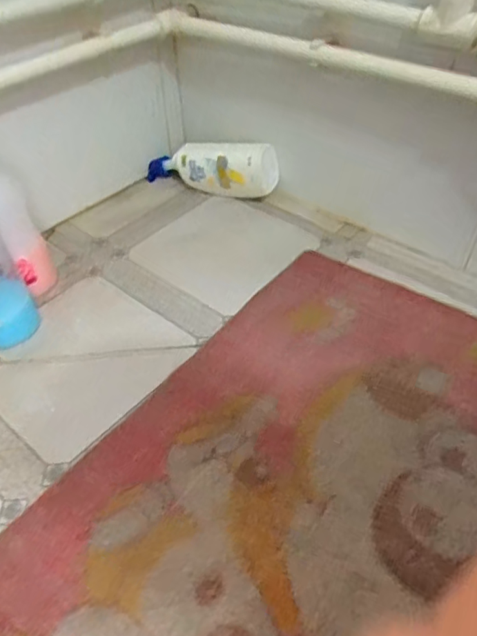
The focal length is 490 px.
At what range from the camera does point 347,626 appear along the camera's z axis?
444 millimetres

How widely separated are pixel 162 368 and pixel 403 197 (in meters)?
0.466

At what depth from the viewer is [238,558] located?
0.487 m

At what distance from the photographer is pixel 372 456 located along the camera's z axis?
1.836ft

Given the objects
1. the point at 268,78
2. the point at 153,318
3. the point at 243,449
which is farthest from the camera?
the point at 268,78

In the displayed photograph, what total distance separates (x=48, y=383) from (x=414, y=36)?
64.2cm

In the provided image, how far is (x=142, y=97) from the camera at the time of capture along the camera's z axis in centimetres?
98.1

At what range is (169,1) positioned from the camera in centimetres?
87.6

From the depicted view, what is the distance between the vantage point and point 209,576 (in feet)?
1.555

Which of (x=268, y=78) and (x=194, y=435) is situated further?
(x=268, y=78)

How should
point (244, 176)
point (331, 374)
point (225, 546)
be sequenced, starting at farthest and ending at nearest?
1. point (244, 176)
2. point (331, 374)
3. point (225, 546)

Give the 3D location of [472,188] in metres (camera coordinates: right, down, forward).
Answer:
(0.333, -0.185, 0.702)

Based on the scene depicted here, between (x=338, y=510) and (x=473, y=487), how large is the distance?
0.149m

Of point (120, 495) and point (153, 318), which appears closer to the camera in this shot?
point (120, 495)

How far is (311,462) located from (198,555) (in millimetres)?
156

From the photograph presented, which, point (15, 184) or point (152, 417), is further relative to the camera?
point (15, 184)

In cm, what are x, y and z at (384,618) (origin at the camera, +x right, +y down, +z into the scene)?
(13.2, 27.1, 44.6)

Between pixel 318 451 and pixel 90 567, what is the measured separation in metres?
0.266

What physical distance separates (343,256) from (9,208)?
514 millimetres

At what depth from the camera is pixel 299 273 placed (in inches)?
31.37

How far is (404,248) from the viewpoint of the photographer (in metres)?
0.833

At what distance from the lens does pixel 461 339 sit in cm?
67.8

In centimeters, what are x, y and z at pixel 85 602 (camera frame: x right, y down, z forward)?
(-14.2, 26.4, 45.9)
